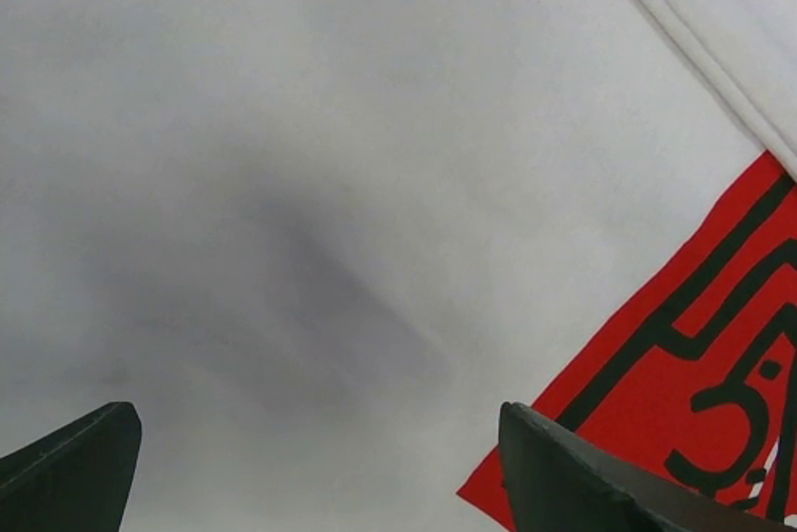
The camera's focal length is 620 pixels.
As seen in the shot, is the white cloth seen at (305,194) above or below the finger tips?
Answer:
In the shot, the white cloth seen at (305,194) is above the finger tips.
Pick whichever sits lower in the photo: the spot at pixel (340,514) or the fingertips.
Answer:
The spot at pixel (340,514) is lower in the photo.
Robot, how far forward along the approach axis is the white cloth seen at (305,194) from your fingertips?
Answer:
4.7cm along the approach axis.
